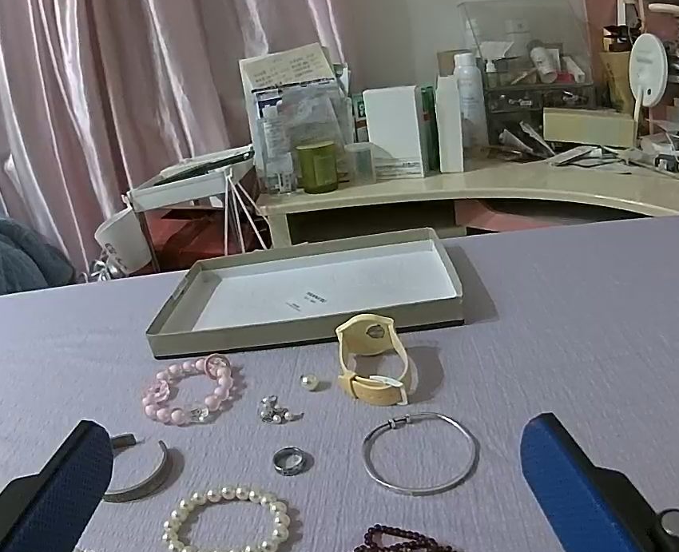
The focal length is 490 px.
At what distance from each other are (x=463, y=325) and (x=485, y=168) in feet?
2.173

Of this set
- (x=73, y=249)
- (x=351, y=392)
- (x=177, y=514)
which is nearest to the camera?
(x=177, y=514)

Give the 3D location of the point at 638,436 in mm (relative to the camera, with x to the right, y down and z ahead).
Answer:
(194, 102, 263)

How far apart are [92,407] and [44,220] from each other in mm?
1146

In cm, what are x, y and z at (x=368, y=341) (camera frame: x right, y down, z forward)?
(2.4, 5.3, 39.5)

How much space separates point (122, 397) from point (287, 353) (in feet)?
0.503

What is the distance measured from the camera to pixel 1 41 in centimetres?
104.7

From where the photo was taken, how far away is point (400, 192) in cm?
91.0

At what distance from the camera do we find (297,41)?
1188 millimetres

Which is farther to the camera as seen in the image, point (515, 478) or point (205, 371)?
point (205, 371)

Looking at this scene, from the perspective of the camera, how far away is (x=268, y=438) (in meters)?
0.329

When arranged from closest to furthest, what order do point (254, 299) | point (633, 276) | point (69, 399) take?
point (69, 399), point (633, 276), point (254, 299)

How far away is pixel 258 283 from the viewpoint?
582mm

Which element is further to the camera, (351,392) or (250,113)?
(250,113)

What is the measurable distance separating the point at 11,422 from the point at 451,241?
0.536 m

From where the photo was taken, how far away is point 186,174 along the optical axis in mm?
999

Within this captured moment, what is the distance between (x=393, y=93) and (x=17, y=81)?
1048 millimetres

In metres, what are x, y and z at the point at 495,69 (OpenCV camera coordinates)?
(0.378, -0.495, 1.069)

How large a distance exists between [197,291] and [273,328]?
182mm

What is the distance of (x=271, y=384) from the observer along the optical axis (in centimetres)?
38.9

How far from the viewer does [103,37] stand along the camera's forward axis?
107.7 centimetres

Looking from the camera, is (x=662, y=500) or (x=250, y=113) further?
(x=250, y=113)

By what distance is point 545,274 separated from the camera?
48.7 cm
